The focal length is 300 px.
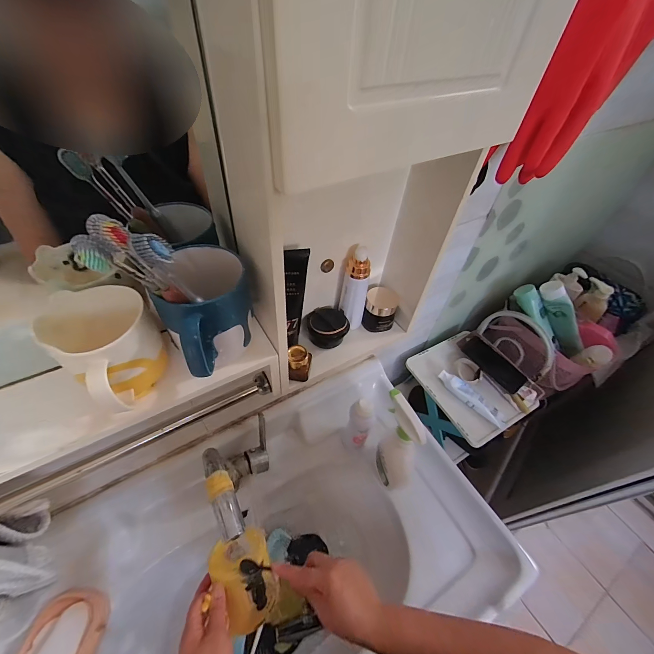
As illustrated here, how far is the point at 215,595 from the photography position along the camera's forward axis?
393mm

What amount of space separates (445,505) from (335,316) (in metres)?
0.45

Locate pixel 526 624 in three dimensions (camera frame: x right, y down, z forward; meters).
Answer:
(0.716, 1.070, 1.091)

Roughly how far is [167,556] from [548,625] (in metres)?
1.37

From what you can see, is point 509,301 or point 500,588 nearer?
point 500,588

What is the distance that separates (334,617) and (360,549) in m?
0.27

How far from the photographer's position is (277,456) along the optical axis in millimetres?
651

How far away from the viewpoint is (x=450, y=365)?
0.81m

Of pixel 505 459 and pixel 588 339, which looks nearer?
pixel 588 339

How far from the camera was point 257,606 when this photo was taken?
16.87 inches

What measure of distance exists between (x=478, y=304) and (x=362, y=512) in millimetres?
631

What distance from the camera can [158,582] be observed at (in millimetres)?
532

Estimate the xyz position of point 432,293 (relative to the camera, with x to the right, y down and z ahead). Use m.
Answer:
(0.256, -0.082, 0.737)

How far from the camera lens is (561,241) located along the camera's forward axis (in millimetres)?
1039

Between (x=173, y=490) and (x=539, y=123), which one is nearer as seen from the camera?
(x=539, y=123)

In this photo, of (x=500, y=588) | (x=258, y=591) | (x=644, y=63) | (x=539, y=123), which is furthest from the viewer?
(x=644, y=63)

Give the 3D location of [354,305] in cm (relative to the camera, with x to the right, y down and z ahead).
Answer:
(4.3, -3.2, 46.2)

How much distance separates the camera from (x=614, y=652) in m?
1.05

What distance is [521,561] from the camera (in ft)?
1.69

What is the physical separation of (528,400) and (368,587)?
0.60 meters

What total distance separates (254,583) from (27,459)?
332 millimetres

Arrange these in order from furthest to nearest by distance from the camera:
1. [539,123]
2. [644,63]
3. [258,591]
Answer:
[644,63] → [258,591] → [539,123]

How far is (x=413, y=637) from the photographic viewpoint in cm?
34.6
